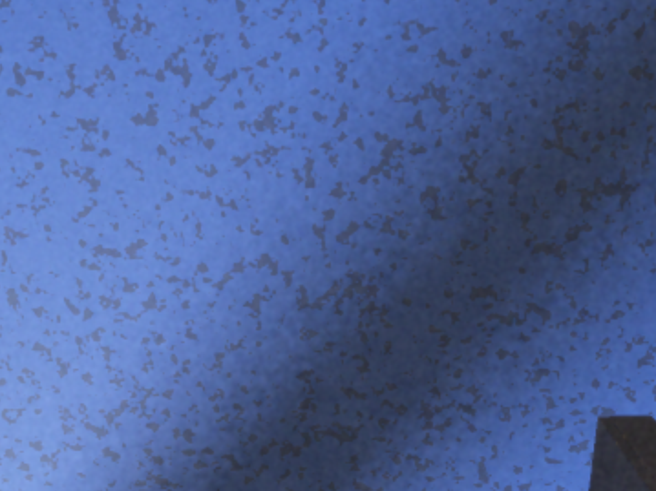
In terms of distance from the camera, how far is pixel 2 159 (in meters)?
0.20

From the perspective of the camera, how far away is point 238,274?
217mm

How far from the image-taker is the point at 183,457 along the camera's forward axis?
238mm

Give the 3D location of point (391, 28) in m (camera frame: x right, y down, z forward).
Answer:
(0.017, -0.058, 0.193)

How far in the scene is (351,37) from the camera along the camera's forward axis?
19.4 centimetres

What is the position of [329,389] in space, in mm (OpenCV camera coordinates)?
(0, 45, 231)

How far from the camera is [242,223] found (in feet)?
0.69

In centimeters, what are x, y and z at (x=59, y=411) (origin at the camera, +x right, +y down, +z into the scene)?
(-8.6, 5.3, 23.1)

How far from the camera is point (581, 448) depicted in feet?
0.79

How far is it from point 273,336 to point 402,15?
0.335ft

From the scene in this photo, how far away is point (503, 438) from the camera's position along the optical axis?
23.9cm

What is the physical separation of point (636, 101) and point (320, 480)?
152mm

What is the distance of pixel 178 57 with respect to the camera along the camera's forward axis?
19.4 centimetres

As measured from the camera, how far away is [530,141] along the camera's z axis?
0.673ft
